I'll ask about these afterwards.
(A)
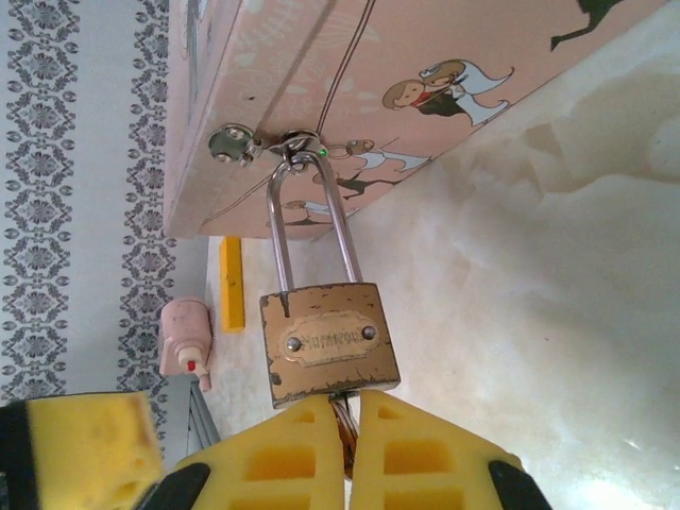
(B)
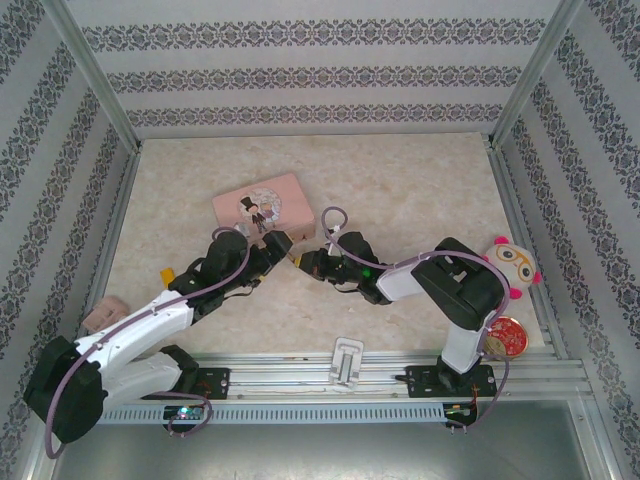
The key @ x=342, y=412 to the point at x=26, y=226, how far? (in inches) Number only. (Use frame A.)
23.7
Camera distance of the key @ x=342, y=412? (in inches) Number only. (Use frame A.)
3.2
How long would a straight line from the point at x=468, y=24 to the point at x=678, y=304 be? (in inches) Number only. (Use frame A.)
3.0
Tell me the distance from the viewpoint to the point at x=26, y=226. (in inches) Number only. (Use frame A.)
20.7
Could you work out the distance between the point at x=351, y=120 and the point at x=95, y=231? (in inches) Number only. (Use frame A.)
21.6
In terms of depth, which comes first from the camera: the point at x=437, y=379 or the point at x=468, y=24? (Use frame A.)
point at x=468, y=24
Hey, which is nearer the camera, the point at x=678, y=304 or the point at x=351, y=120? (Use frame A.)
point at x=678, y=304
